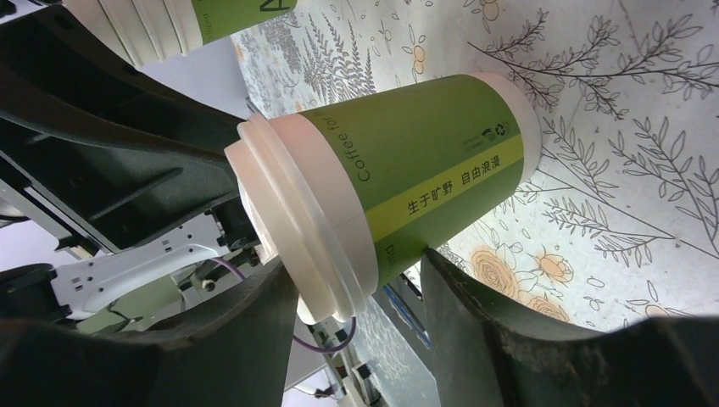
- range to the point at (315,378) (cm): 300.5
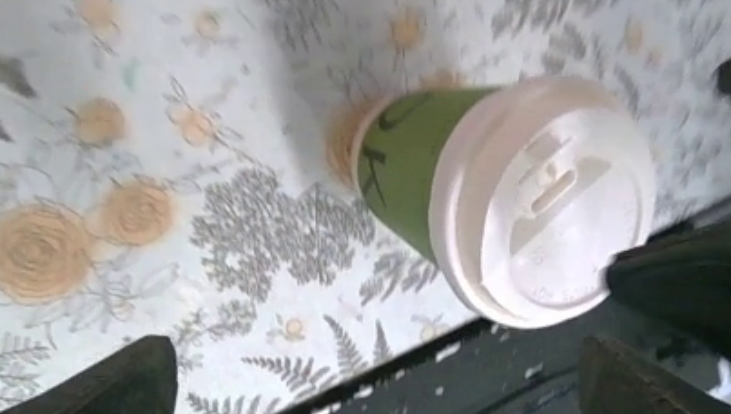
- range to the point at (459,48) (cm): 37.1
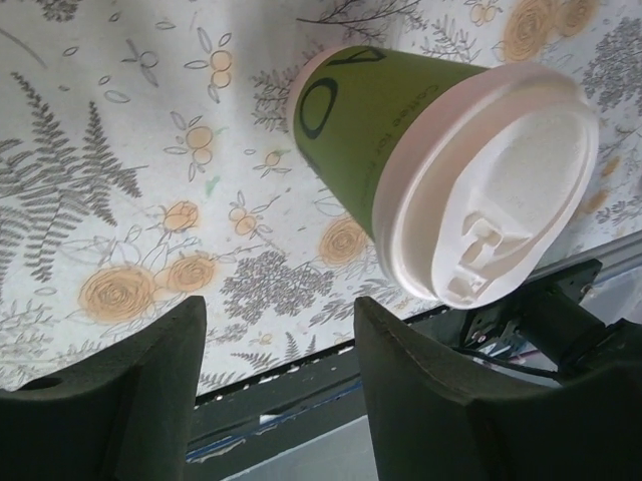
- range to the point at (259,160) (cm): 22.9
